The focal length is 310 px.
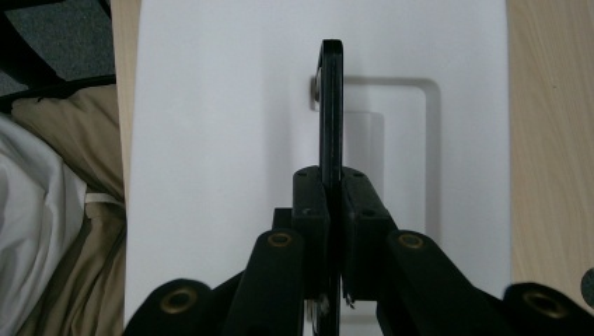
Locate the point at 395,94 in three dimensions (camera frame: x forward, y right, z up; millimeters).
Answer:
(129, 42, 31)

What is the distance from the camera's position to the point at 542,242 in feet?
1.148

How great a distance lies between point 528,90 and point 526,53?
0.046m

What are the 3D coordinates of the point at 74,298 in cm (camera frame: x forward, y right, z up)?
(38.8, -28.4, -16.8)

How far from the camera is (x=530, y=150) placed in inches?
14.17

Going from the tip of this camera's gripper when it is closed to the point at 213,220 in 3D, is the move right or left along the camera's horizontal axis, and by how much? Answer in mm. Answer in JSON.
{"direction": "left", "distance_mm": 44}

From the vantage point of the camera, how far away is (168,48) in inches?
4.98

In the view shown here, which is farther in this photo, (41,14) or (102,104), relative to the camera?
(41,14)

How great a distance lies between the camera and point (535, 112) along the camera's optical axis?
1.195ft

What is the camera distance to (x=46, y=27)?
101.5 cm

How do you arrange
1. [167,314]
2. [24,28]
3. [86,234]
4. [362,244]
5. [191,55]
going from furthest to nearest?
1. [24,28]
2. [86,234]
3. [191,55]
4. [362,244]
5. [167,314]

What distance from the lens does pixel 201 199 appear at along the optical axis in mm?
130

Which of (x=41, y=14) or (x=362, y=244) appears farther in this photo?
(x=41, y=14)

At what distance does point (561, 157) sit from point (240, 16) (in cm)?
41.6

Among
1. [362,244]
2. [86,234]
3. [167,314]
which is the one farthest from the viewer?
[86,234]

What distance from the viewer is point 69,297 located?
1.251ft

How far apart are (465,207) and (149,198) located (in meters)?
0.136

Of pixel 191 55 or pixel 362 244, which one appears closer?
pixel 362 244

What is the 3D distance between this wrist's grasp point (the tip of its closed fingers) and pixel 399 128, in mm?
46

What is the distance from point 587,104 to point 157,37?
1.568 feet

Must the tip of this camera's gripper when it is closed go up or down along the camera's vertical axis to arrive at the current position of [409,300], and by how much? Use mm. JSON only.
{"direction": "down", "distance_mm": 18}

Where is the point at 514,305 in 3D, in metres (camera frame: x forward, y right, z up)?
(0.053, 0.038, -0.024)

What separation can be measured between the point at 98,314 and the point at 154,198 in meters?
0.371

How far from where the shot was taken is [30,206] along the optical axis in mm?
350

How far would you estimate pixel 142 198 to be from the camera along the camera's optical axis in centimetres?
12.9

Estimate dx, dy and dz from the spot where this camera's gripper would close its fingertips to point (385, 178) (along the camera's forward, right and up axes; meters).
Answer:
(0.020, 0.030, 0.002)
